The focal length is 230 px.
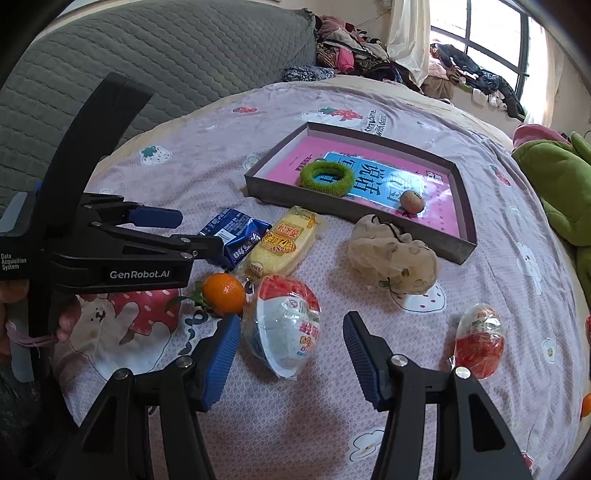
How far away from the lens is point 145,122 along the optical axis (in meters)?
0.51

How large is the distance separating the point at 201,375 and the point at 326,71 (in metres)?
1.62

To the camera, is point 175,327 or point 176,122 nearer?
point 175,327

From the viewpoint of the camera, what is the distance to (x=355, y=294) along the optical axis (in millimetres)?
191

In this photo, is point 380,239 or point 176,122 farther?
point 176,122

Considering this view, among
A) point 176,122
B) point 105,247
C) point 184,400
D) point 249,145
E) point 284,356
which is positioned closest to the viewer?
point 184,400

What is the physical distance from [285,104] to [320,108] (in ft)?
0.35

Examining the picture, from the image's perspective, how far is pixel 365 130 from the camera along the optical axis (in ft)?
1.46

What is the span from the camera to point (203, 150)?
377 millimetres

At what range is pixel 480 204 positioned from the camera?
0.966ft

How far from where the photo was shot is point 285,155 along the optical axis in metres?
0.35

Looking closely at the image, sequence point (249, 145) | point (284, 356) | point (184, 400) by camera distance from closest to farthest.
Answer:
point (184, 400) < point (284, 356) < point (249, 145)

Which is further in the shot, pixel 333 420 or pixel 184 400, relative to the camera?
pixel 333 420

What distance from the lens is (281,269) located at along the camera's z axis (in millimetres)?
194

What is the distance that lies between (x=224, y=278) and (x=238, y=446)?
5.24 inches

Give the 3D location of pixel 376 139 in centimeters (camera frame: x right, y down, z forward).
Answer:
(15.8, -22.5, 36.6)

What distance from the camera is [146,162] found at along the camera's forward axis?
0.36 metres

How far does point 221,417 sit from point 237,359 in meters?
0.05

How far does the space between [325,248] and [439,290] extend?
5.02 inches

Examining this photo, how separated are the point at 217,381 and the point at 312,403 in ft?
0.29

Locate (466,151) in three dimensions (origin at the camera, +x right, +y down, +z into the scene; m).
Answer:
(0.460, -0.285, 0.419)

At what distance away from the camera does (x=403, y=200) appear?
0.854 ft

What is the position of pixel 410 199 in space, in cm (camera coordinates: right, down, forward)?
(14.8, -7.5, 25.2)
